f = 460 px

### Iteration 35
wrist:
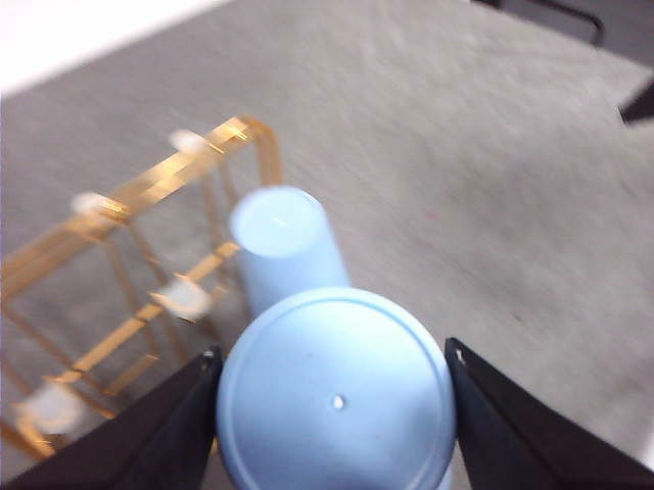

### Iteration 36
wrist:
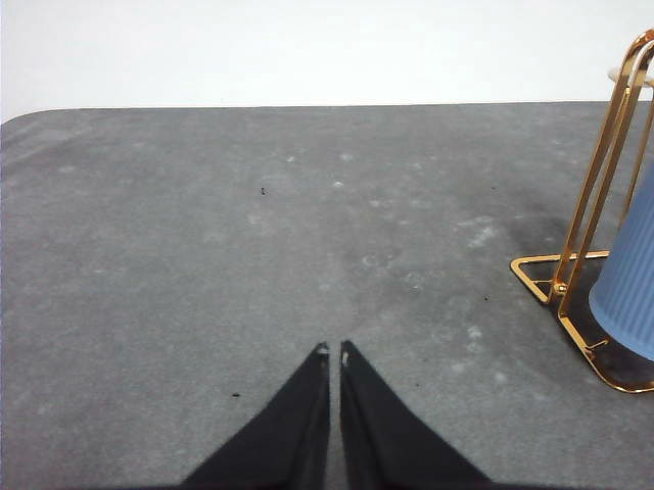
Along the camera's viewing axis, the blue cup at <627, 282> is 0.233 m out.
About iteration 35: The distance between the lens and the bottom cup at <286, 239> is 0.281 m.
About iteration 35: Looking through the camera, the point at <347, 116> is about 0.601 m away.
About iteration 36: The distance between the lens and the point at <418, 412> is 0.247 m.
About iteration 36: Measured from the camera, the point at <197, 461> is 0.222 m away.
